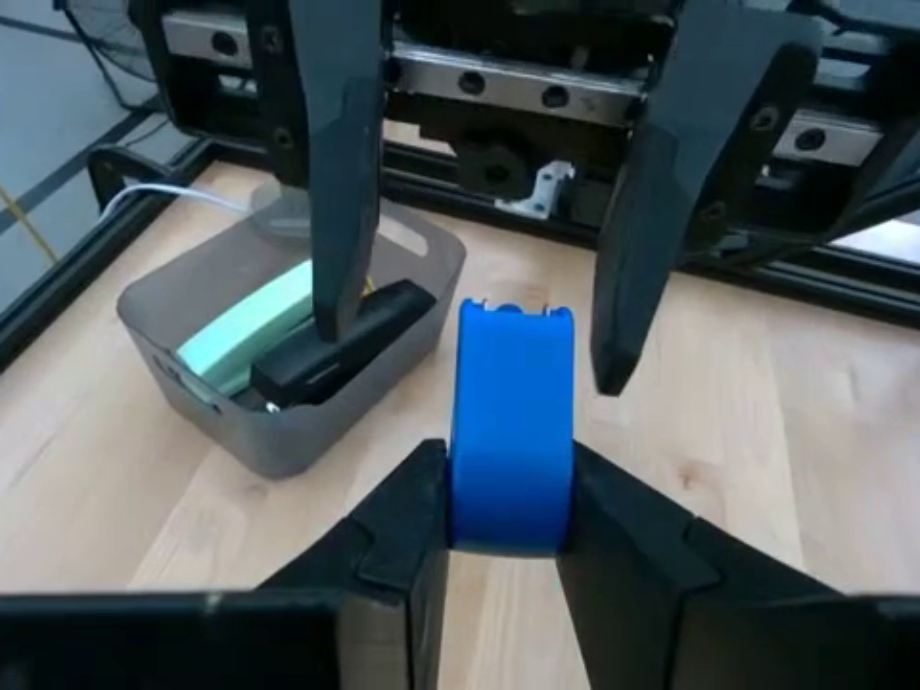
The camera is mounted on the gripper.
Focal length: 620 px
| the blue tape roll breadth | 1.7 centimetres |
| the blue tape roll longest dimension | 3.7 centimetres |
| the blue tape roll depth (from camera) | 8.9 centimetres |
